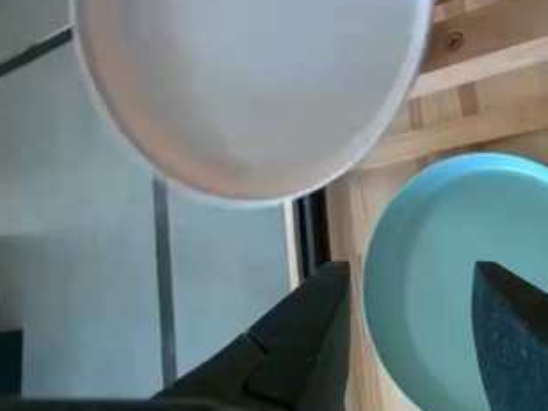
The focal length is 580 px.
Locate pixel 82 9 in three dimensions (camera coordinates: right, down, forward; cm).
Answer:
(-9.4, -9.8, 30.3)

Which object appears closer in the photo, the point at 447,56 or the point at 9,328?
the point at 447,56

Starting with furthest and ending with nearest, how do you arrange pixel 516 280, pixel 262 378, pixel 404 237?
pixel 404 237, pixel 516 280, pixel 262 378

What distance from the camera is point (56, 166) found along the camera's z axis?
251.7cm

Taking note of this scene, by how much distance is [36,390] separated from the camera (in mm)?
2508

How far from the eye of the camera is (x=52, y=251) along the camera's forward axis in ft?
8.184

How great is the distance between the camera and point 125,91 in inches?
12.11

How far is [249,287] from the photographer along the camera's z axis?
5.698 ft

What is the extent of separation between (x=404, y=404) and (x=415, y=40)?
0.296 metres

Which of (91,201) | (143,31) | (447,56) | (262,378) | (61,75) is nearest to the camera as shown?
(262,378)

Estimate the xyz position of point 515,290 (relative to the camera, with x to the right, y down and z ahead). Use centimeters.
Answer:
(3.8, 1.4, 8.7)

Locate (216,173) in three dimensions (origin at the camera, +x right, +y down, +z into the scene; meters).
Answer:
(-0.026, -0.015, 0.283)

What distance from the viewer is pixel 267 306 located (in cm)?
168.3

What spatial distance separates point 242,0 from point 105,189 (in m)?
2.075

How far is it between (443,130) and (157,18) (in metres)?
0.211

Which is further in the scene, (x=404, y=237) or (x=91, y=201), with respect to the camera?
(x=91, y=201)

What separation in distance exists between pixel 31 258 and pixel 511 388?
107.38 inches

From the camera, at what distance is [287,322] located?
7.9cm

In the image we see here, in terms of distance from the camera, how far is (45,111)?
2607 millimetres

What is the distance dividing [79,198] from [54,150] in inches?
11.58

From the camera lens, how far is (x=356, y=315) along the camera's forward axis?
0.450m

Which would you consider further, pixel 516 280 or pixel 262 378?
pixel 516 280

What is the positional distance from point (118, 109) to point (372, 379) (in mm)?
273
